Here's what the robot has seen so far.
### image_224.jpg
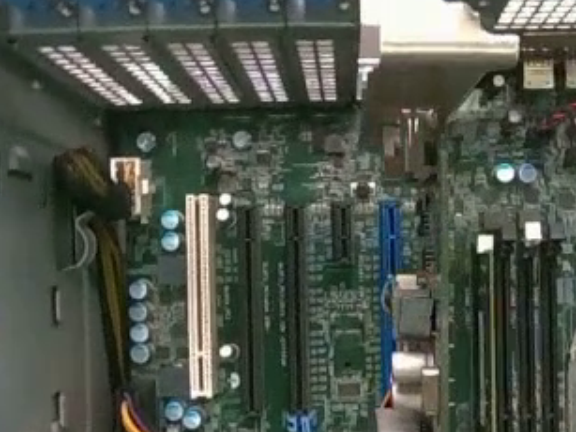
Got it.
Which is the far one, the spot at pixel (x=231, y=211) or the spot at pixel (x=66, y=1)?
spot at pixel (x=231, y=211)
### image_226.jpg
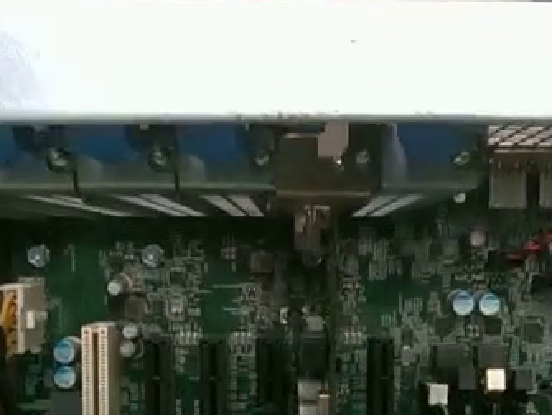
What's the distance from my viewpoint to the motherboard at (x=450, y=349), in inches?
9.2
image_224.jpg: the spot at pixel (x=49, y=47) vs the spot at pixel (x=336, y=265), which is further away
spot at pixel (x=336, y=265)
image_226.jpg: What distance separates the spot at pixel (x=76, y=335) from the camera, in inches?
9.5
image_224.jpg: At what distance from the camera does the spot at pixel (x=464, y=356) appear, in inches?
12.4
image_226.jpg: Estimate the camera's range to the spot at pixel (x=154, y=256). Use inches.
9.5
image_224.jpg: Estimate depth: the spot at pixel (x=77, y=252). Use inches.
11.6
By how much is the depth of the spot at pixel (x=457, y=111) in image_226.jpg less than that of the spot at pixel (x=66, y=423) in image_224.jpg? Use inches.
7.3
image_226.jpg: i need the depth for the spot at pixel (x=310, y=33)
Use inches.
3.7
